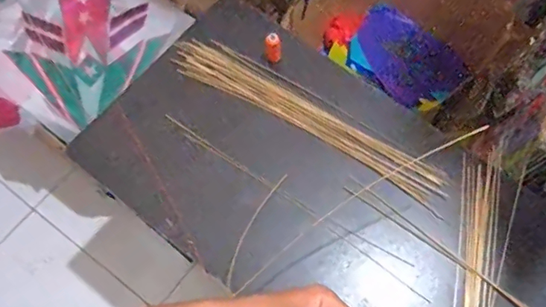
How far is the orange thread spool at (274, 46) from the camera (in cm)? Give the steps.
Endpoints: (272, 32), (273, 64)
Physical span ≈ 5.1 cm
Apparent span = sqrt((273 - 272)^2 + (64 - 32)^2) = 32 px
Focal length ≈ 490 px
Distance from the camera = focal length * physical span / apparent span = 490 * 5.1 / 32 = 78.1 cm
